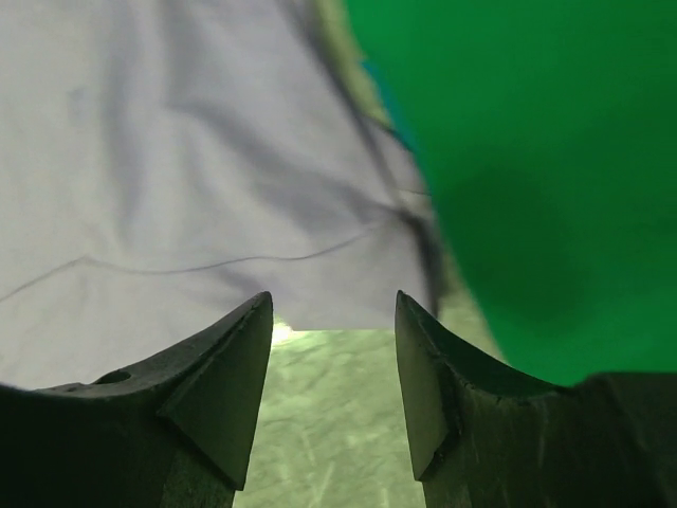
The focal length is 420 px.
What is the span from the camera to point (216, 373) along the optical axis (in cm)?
8.8

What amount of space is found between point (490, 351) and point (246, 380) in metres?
0.169

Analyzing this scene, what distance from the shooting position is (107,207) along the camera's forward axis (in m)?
0.268

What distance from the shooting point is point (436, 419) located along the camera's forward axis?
0.078 m

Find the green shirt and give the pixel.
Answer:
(529, 159)

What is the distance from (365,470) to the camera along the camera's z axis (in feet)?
0.947

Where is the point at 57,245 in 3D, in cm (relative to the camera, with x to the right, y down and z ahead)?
(-20.3, -0.5, 28.8)

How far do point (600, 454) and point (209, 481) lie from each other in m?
0.077

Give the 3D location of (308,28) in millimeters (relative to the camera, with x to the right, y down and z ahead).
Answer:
(-19, -111, 204)

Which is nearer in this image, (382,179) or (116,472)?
(116,472)

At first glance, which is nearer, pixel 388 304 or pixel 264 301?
pixel 264 301

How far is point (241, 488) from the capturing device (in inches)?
4.35

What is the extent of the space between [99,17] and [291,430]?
0.281 meters

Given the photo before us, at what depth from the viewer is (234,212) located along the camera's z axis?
0.810 feet

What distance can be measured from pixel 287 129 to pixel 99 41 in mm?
120

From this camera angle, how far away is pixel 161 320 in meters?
0.288

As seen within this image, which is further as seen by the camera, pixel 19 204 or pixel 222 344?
pixel 19 204

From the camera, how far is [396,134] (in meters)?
0.207
